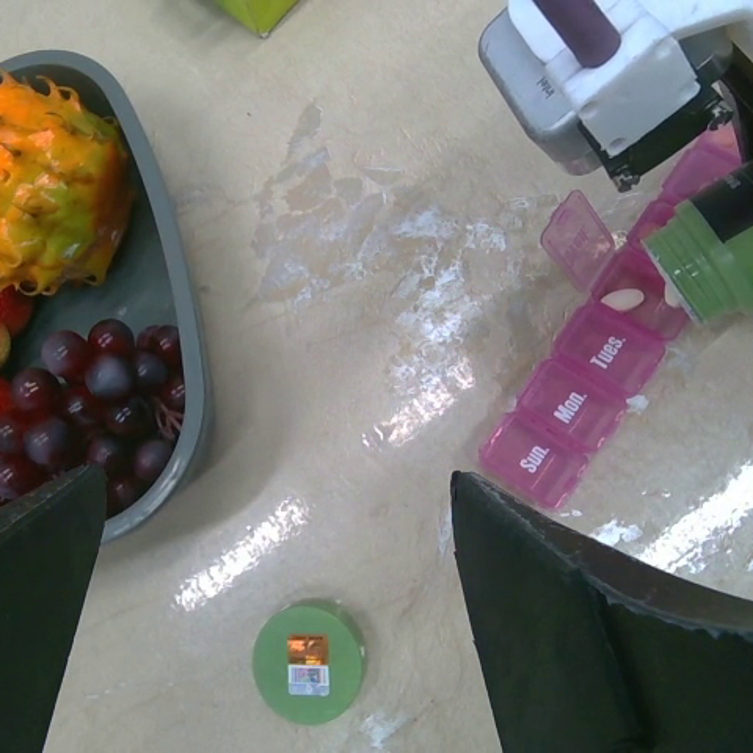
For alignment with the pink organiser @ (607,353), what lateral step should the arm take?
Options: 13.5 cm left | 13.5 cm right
13.5 cm right
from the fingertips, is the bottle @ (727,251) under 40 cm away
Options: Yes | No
Yes
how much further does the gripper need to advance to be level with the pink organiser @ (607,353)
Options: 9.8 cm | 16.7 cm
9.8 cm
